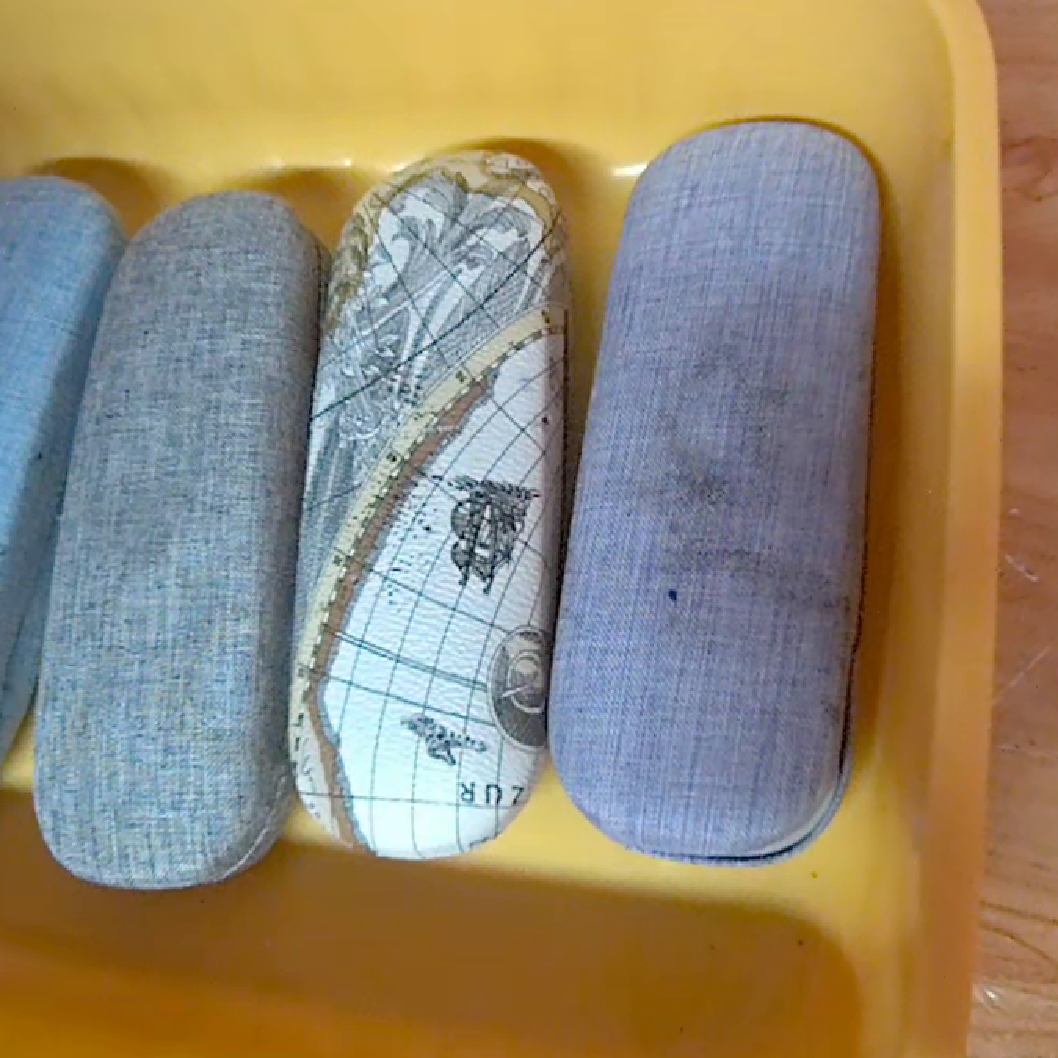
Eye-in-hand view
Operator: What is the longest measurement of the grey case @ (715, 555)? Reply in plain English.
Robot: The actual length of the grey case @ (715, 555) is close to 156 mm.
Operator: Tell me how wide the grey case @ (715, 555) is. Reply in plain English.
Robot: Edge to edge, the grey case @ (715, 555) spans 60 mm.
